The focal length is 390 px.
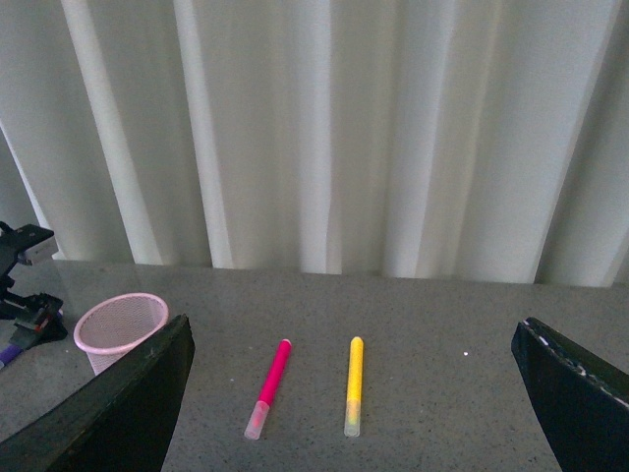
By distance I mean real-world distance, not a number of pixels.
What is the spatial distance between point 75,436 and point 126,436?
0.043 feet

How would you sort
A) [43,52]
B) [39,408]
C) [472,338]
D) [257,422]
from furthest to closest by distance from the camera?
[43,52] > [472,338] > [39,408] > [257,422]

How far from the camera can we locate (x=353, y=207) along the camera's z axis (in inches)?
24.66

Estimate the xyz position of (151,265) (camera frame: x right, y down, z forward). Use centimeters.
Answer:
(-28.5, 4.4, 68.2)

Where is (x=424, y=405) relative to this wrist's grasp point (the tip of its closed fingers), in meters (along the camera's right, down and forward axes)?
(0.110, 0.155, 0.320)

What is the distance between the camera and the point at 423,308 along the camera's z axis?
0.568 metres

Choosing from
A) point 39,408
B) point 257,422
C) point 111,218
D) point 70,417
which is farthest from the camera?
point 111,218

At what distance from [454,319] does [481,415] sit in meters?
0.157

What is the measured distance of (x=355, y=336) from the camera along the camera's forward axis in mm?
517

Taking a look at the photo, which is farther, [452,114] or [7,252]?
[452,114]

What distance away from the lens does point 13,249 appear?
1.500ft

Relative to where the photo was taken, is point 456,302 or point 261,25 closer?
point 261,25

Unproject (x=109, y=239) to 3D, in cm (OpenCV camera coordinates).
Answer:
(-38.3, -0.3, 72.6)

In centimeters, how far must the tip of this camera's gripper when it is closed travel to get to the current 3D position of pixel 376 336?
43.5

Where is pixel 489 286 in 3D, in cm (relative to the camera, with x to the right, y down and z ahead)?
(27.5, 7.2, 61.3)

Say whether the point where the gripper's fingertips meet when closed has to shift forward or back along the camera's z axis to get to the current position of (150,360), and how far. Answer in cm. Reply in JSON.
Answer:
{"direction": "back", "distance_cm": 2.0}

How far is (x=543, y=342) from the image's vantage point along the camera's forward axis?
87mm

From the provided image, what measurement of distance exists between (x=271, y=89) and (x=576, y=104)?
0.396m

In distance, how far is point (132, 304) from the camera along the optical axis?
0.431 m

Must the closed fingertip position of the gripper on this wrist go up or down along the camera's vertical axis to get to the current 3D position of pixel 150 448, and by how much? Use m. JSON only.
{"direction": "down", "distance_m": 0.021}

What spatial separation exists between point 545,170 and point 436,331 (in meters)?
0.266

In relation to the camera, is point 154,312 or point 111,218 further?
point 111,218

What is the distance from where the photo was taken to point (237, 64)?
1.694 feet

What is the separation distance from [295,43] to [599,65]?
1.196 feet

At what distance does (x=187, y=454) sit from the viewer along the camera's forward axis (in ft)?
1.233

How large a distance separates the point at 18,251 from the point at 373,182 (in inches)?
19.13

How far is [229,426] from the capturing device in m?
0.402
